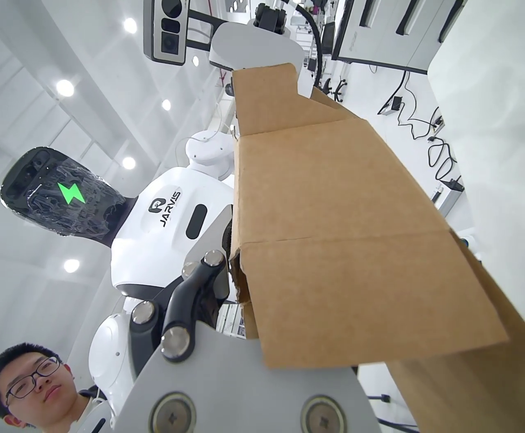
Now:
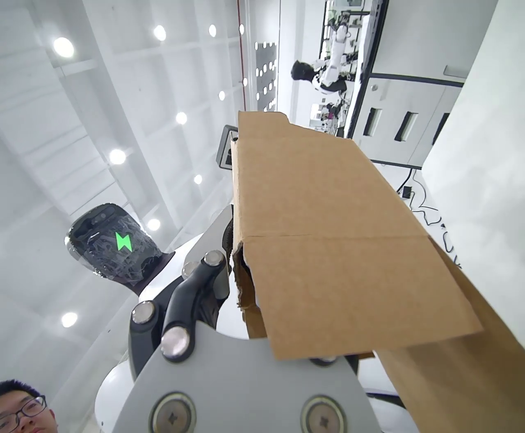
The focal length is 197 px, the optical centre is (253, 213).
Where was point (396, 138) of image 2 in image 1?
[398, 31]
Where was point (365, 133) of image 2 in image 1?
[361, 24]
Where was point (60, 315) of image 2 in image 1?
[61, 263]
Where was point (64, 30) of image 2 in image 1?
out of view
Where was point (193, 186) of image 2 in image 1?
[162, 114]
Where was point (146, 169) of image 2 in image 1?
[102, 98]
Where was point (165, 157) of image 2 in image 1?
[120, 81]
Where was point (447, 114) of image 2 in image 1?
[461, 0]
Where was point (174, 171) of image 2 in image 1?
[137, 97]
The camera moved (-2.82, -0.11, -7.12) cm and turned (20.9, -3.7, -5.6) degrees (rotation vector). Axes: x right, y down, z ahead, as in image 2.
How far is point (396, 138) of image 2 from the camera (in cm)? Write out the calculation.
Same point in image 1: (398, 31)
Lens distortion: too large to triangulate
Estimated depth ≈ 79.6 cm
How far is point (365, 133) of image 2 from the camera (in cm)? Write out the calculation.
Same point in image 1: (361, 24)
Lens distortion: too large to triangulate
Estimated depth ≈ 83.0 cm
